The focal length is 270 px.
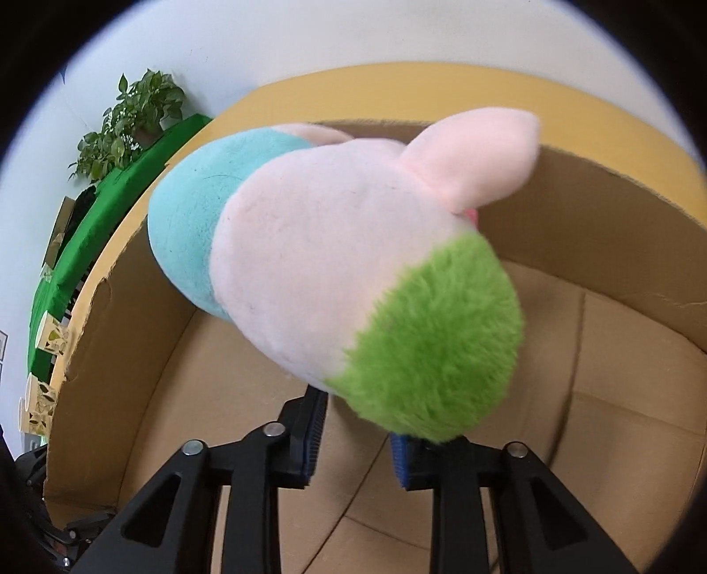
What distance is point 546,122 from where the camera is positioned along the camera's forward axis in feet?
0.747

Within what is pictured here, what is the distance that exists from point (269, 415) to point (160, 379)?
108 millimetres

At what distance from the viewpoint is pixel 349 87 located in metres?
0.379

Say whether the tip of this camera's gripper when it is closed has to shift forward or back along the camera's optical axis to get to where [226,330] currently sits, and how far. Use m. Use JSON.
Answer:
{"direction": "forward", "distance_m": 0.043}

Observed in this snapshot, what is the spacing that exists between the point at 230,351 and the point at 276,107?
48.5 cm

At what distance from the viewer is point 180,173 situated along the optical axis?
79 millimetres

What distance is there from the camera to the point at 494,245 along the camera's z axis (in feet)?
0.488

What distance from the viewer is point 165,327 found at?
0.529 ft

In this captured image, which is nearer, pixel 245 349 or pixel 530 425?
pixel 530 425

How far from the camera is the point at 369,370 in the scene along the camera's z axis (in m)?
0.056

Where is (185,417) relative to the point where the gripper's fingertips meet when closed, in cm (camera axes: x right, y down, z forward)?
(-11.8, 4.2, 2.0)

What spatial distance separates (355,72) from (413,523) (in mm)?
701

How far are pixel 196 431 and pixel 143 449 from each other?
0.071 meters

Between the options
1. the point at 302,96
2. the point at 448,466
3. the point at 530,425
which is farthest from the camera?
the point at 302,96

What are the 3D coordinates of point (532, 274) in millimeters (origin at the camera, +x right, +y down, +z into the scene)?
(107, -17, 139)

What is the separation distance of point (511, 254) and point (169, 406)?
0.255 meters

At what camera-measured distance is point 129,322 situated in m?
0.129

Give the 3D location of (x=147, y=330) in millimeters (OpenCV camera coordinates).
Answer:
(-141, 19, 145)

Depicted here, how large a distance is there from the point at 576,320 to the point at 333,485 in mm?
161

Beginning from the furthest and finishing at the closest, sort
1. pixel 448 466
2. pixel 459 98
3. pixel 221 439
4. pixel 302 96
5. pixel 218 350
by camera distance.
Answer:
1. pixel 302 96
2. pixel 459 98
3. pixel 218 350
4. pixel 221 439
5. pixel 448 466

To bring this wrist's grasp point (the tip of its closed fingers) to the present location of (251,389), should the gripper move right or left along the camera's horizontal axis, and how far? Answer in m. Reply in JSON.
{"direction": "left", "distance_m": 0.063}

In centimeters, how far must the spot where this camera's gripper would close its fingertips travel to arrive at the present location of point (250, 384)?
6.9

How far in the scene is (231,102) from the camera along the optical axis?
696 millimetres

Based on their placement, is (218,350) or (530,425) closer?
(530,425)

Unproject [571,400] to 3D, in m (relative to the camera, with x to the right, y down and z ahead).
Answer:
(0.112, 0.051, 0.102)

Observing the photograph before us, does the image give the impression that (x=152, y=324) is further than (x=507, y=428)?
Yes

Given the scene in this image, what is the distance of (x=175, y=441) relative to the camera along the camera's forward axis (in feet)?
0.466
